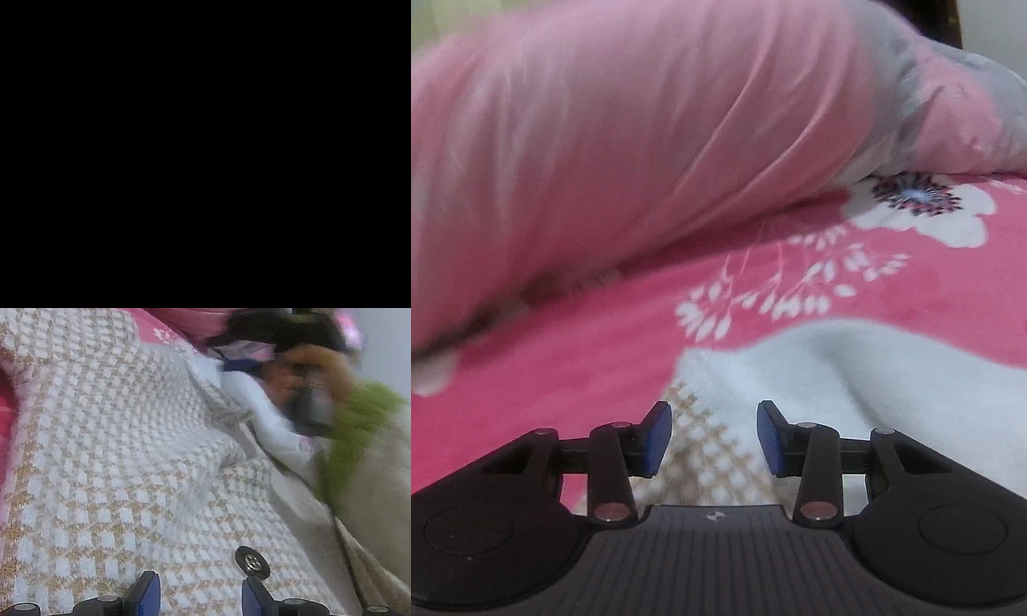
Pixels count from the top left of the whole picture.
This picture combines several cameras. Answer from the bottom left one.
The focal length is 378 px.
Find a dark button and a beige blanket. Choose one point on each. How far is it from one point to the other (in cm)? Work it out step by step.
Dark button: at (251, 560), depth ~ 25.0 cm
Beige blanket: at (132, 450), depth ~ 24.9 cm
Difference across the image ~ 10.9 cm
Depth difference = 25.0 - 24.9 = 0.1 cm
Distance = sqrt(difference across the image**2 + depth difference**2) = sqrt(10.9**2 + 0.1**2) = 10.9 cm
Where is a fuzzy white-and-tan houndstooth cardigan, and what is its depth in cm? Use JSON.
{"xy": [108, 446], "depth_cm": 22.6}
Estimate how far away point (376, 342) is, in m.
1.736
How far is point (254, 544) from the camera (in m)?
0.274
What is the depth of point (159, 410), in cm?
32.5
